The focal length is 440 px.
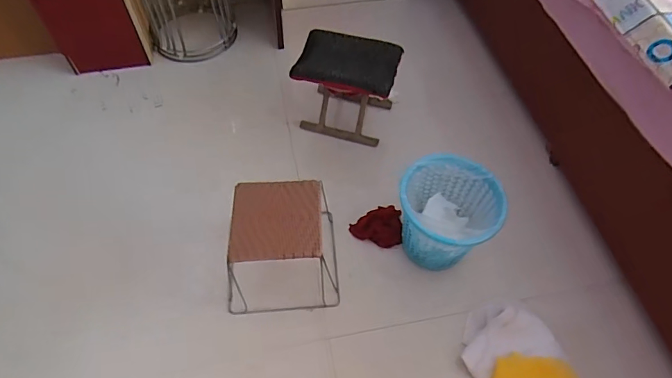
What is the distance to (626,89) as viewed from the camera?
1.09m

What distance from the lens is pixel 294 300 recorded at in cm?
119.1

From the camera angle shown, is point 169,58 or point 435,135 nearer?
point 169,58

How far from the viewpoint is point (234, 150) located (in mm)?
1526

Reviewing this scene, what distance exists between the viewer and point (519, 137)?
1565 mm

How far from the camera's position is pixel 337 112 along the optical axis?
167.0 centimetres

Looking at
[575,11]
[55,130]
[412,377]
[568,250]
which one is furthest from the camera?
[55,130]

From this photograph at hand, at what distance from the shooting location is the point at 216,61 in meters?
1.84

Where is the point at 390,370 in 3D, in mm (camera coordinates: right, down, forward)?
(137, 456, 1099)

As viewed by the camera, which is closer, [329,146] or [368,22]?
[329,146]

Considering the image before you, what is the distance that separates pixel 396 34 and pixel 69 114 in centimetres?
145.0

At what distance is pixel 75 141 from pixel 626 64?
1713mm

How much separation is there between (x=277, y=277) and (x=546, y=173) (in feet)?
3.13

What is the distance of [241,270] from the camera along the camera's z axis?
121.4 centimetres

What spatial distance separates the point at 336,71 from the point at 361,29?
0.81 meters

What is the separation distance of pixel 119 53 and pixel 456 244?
1.46 meters

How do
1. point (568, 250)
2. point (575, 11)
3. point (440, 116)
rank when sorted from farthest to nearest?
point (440, 116) → point (568, 250) → point (575, 11)

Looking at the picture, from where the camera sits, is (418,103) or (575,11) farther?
(418,103)

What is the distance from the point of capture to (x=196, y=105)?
65.72 inches

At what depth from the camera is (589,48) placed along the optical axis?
3.927ft

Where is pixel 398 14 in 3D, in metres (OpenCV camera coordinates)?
(0.298, -0.837, 2.089)

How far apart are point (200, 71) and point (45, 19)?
55.2 centimetres

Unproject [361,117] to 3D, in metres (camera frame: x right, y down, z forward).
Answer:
(0.089, -0.251, 1.525)
